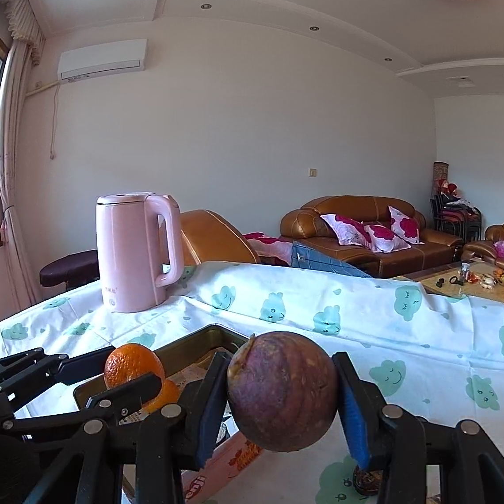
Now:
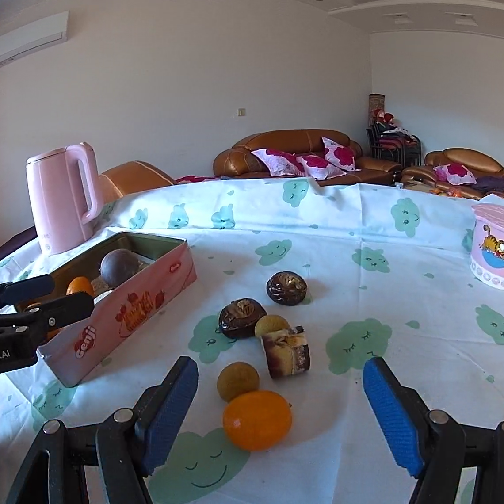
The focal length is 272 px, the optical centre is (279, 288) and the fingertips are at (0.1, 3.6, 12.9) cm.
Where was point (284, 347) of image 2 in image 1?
out of view
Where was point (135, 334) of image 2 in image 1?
[244, 472]
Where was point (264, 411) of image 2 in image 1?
out of view
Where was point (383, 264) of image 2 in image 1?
[493, 399]
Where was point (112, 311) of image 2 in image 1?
[227, 458]
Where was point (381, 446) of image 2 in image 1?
out of view
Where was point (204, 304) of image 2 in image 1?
[327, 445]
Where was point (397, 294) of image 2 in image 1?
out of view
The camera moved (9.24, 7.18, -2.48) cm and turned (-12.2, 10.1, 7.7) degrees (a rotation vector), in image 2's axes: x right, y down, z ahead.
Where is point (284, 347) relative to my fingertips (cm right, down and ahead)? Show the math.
In image 1: out of view, so can't triangulate
Estimated depth ≈ 17.3 cm
Right of the camera = (x − centre x) × depth ÷ focal length = (284 − 279) × 17.3 ÷ 272 = 0.3 cm
Down from the camera = (y − centre y) × depth ÷ focal length = (347 − 288) × 17.3 ÷ 272 = 3.8 cm
From the fingertips = (right, down, depth) − fingertips = (0.3, 3.8, 17.3) − (0.1, 3.6, 12.9) = (0.2, 0.2, 4.4) cm
Is that point where the fingertips would close? no
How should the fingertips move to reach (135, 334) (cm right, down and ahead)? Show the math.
In image 1: (244, 472)
Lens distortion: too large to triangulate
Estimated depth ≈ 23.0 cm
Right of the camera ≈ -13.7 cm
Down from the camera ≈ 4.4 cm
From the fingertips = (right, down, depth) − fingertips = (-13.7, 4.4, 23.0) − (0.1, 3.6, 12.9) = (-13.8, 0.8, 10.1) cm
Is that point where the fingertips would close? no
